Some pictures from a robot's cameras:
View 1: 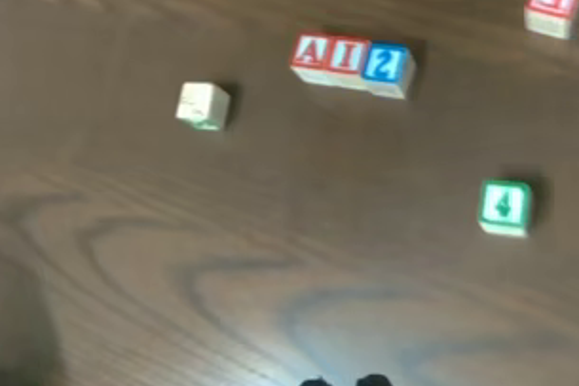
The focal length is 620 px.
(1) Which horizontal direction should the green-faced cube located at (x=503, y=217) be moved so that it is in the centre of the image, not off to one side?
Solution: left
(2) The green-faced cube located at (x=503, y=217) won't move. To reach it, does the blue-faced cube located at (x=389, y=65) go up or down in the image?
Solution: down
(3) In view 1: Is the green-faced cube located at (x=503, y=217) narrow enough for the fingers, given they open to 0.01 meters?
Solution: no
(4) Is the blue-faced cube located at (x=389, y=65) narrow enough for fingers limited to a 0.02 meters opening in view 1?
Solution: no
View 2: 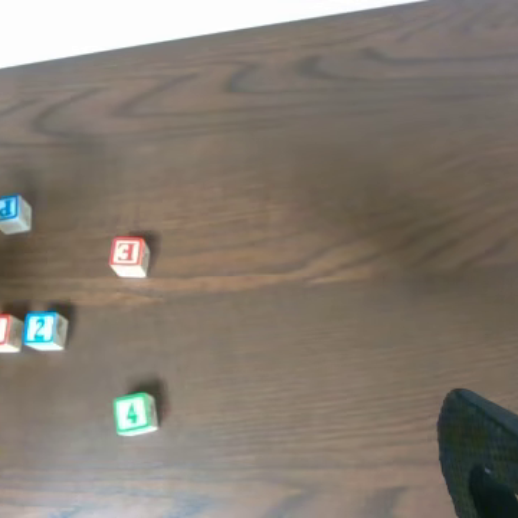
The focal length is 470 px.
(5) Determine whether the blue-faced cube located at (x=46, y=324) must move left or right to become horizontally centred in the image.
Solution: right
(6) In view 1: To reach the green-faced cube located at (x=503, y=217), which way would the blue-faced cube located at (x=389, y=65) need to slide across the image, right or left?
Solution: right
